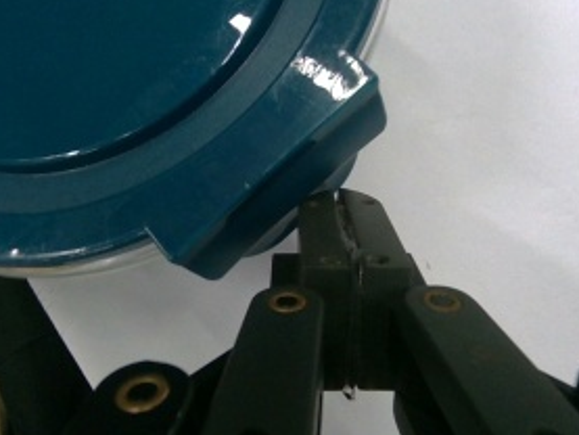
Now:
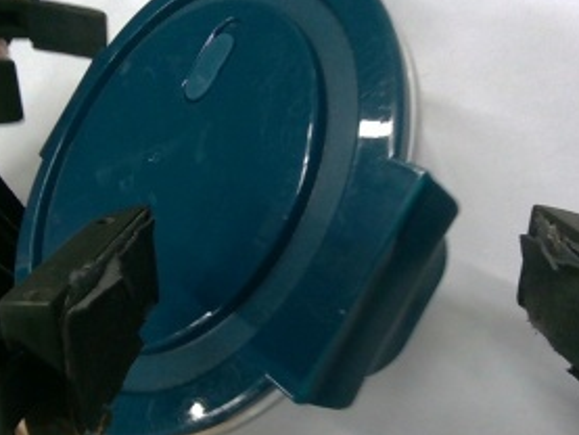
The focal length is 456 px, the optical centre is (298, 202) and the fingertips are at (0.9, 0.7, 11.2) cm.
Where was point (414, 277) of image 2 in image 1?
[318, 180]
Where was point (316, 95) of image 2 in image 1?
out of view
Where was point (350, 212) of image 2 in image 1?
[284, 91]
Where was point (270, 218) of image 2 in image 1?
[195, 68]
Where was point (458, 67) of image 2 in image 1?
[415, 0]
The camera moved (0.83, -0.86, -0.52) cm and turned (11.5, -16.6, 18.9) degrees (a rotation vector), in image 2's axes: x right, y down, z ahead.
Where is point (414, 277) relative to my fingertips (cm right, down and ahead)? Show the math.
In image 1: (318, 180)
Lens distortion: small
Corrected for the turn = (318, 180) rotated by (-11.5, 16.6, -18.9) degrees = (461, 244)
Parallax in x = 461 - 414 = 47 px
Pixels from centre = 461 - 298 = 163 px
Depth = (focal length × move right - pixels from centre × move ahead) / parallax = (456 × 0.83 - 163 × (-0.52)) / 47 = (378.48 - (-84.76)) / 47 = 463.24 / 47 = 9.9 cm
Right of the camera = (x - centre x) × depth / focal length = (414 - 298) × 9.9 / 456 = 2.5 cm
Down from the camera = (y - centre y) × depth / focal length = (277 - 202) × 9.9 / 456 = 1.6 cm
From the fingertips = (right, down, depth) - fingertips = (2.5, 1.6, 9.9) - (0.9, 0.7, 11.2) = (1.6, 0.9, -1.3) cm
Between the fingers? yes
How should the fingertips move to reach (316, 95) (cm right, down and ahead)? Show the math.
In image 1: out of view, so can't triangulate
Depth by eye ≈ 10.8 cm
Right of the camera = (x - centre x) × depth / focal length = (316 - 298) × 10.8 / 456 = 0.4 cm
Down from the camera = (y - centre y) × depth / focal length = (95 - 202) × 10.8 / 456 = -2.5 cm
From the fingertips = (right, down, depth) - fingertips = (0.4, -2.5, 10.8) - (0.9, 0.7, 11.2) = (-0.5, -3.2, -0.4) cm
Between the fingers? no
